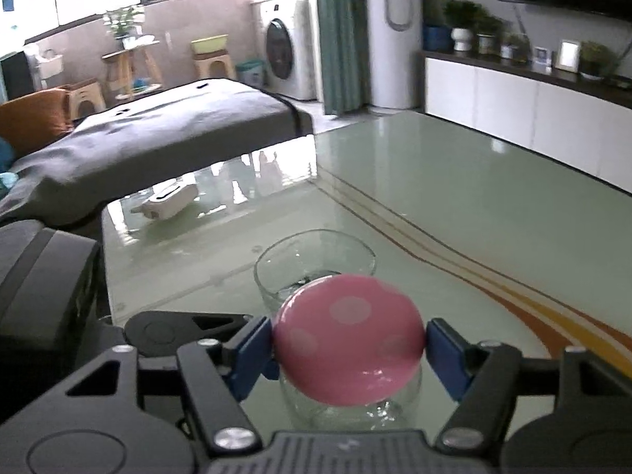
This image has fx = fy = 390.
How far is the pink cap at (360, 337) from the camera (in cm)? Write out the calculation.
True size ≈ 4.9 cm
Opposite edges: (276, 351), (423, 328)
Size in the image = √((423 − 276)² + (351 − 328)²) = 149 px
Depth = focal length × true size ÷ size in the image = 390 × 4.9 ÷ 149 = 12.8 cm
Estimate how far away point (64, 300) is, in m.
0.10
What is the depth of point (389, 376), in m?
0.12
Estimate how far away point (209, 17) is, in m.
2.60
